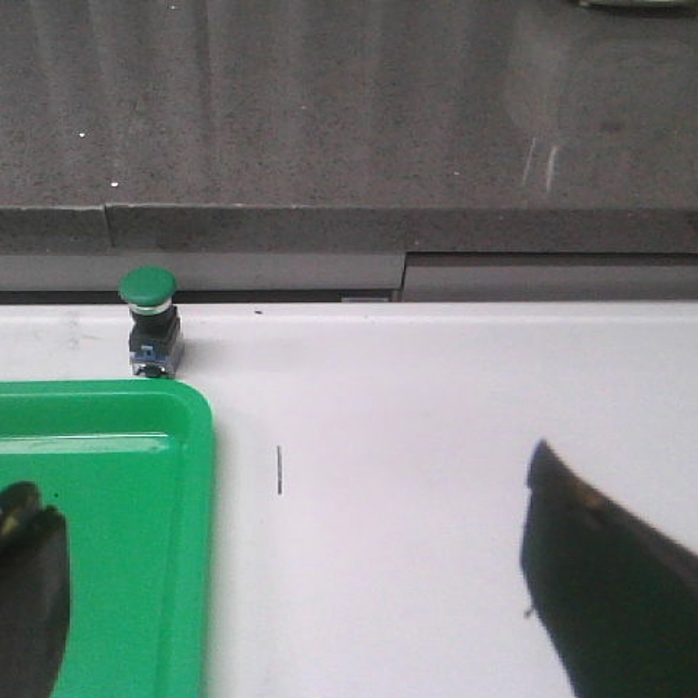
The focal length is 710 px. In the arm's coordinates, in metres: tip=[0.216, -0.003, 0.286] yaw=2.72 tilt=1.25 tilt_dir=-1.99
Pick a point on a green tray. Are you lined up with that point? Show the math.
Green tray: pixel (115, 451)
Spot straight below the gripper: below the picture
Gap right in the picture ≈ -0.115 m
Gap up in the picture ≈ 0.242 m
Picture right, in the arm's axes = (cos(yaw), sin(yaw)) = (cos(2.72), sin(2.72)) = (-0.912, 0.409)
Picture up, in the arm's axes = (-sin(yaw), cos(yaw)) = (-0.409, -0.912)
Move = gap right × picture right + gap up × picture up = -0.115 × (-0.912, 0.409) + 0.242 × (-0.409, -0.912) = (0.006, -0.268) m
Goal = tip + move = (0.216, -0.003) + (0.006, -0.268) = (0.222, -0.271) m
Length of the move = √(0.006² + (-0.268)²) = 0.268 m
Lined up (within 0.02 m)? 0.268 ≥ 0.02, so no
